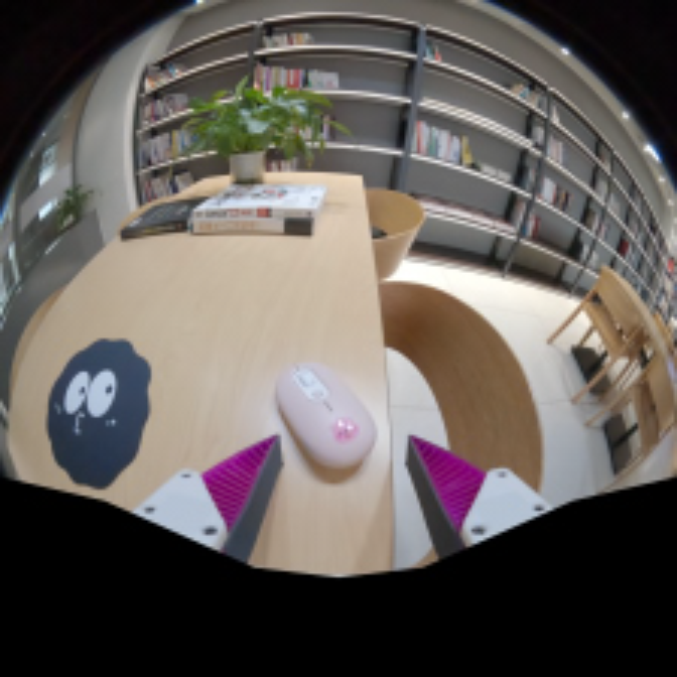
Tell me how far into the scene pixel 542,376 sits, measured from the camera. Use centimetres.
128.1 cm

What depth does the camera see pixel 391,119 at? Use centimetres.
145.6 cm

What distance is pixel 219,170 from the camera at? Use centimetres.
177.7 cm

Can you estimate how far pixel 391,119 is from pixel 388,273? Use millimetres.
1689 mm

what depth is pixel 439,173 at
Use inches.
69.3 in

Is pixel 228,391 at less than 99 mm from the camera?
no

